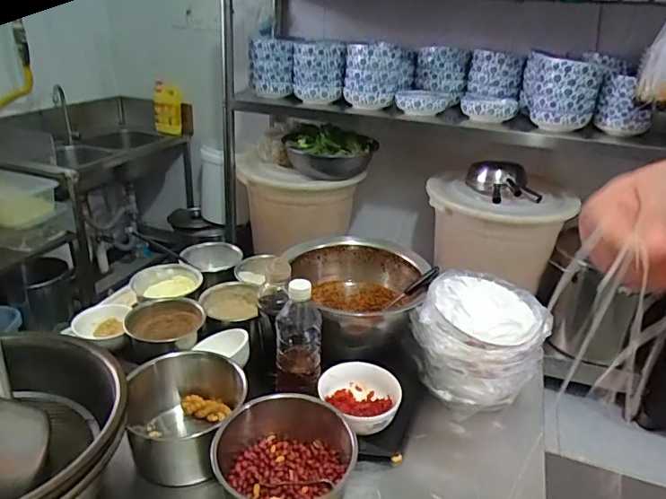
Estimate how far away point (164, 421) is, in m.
0.680
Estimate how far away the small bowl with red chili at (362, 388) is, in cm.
78.1
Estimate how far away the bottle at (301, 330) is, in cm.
76.5
